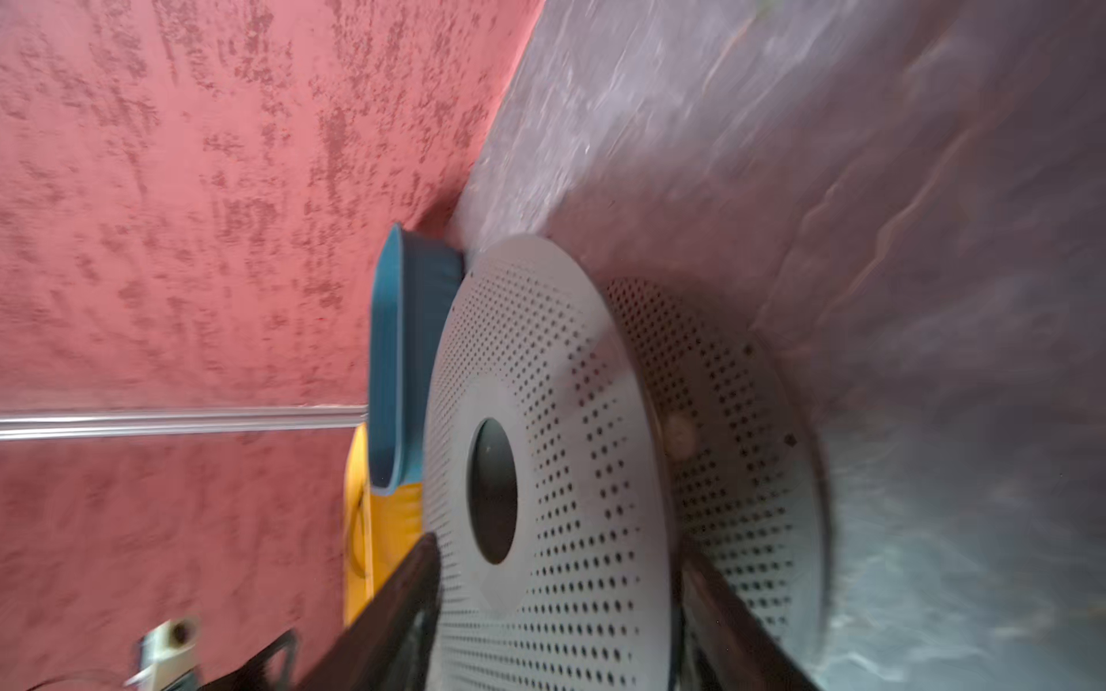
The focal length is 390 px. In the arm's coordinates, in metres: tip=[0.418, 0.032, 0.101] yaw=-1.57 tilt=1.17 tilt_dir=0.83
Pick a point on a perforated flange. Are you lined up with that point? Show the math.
Perforated flange: at (559, 617)
Going straight down, the gripper lands at: (594, 547)
Error right in the image ≈ -0.015 m
Error up in the image ≈ -0.020 m
Image right, in the arm's axes = (cos(yaw), sin(yaw)) = (cos(-1.57), sin(-1.57)) = (0.001, -1.000)
Image up, in the arm's axes = (-sin(yaw), cos(yaw)) = (1.000, 0.001)
Move = error right × image right + error up × image up = -0.015 × (0.001, -1.000) + (-0.020) × (1.000, 0.001) = (-0.020, 0.015) m
Target = tip + move = (0.418, 0.032) + (-0.020, 0.015) = (0.398, 0.047) m
Length of the move = √((-0.020)² + 0.015²) = 0.025 m
Lined up (within 0.02 m)? 0.025 ≥ 0.02, so no
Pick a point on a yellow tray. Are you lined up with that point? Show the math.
Yellow tray: at (382, 519)
Going straight down, the gripper lands at: (594, 547)
Error right in the image ≈ -0.378 m
Error up in the image ≈ -0.063 m (measured parallel to the ground, though from here the point appears above the landing spot)
Image right, in the arm's axes = (cos(yaw), sin(yaw)) = (cos(-1.57), sin(-1.57)) = (0.001, -1.000)
Image up, in the arm's axes = (-sin(yaw), cos(yaw)) = (1.000, 0.001)
Move = error right × image right + error up × image up = -0.378 × (0.001, -1.000) + (-0.063) × (1.000, 0.001) = (-0.063, 0.378) m
Target = tip + move = (0.418, 0.032) + (-0.063, 0.378) = (0.355, 0.410) m
Length of the move = √((-0.063)² + 0.378²) = 0.383 m
Lined up (within 0.02 m)? 0.383 ≥ 0.02, so no
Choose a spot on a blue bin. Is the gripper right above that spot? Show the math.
Blue bin: at (420, 269)
Going straight down, the gripper lands at: (594, 547)
Error right in the image ≈ -0.265 m
Error up in the image ≈ 0.160 m
Image right, in the arm's axes = (cos(yaw), sin(yaw)) = (cos(-1.57), sin(-1.57)) = (0.001, -1.000)
Image up, in the arm's axes = (-sin(yaw), cos(yaw)) = (1.000, 0.001)
Move = error right × image right + error up × image up = -0.265 × (0.001, -1.000) + 0.160 × (1.000, 0.001) = (0.160, 0.265) m
Target = tip + move = (0.418, 0.032) + (0.160, 0.265) = (0.578, 0.297) m
Length of the move = √(0.160² + 0.265²) = 0.310 m
Lined up (within 0.02 m)? 0.310 ≥ 0.02, so no
